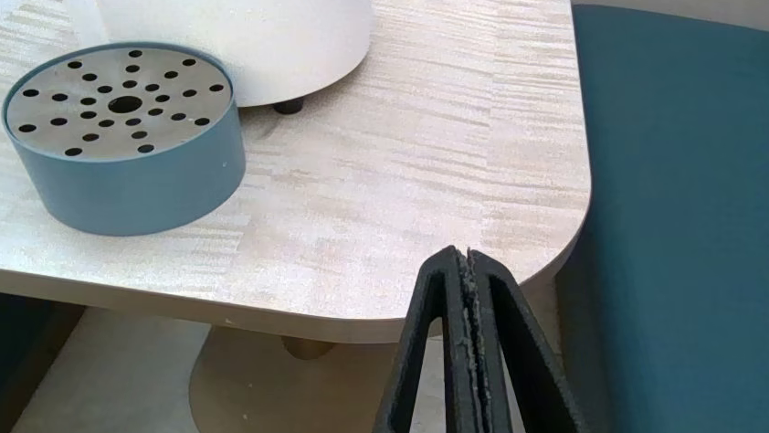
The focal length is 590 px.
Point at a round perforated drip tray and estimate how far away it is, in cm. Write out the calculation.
Position in the image: (115, 104)
Endpoints: (8, 105), (231, 99)
Span in pixels = √((231 - 8)² + (105 - 99)²) = 223 px
Real span ≈ 11.6 cm
Depth = focal length · real span / span in pixels = 590 · 11.6 / 223 = 30.7 cm
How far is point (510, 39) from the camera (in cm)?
46.2
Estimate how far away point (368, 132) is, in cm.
38.3
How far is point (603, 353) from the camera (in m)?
0.675
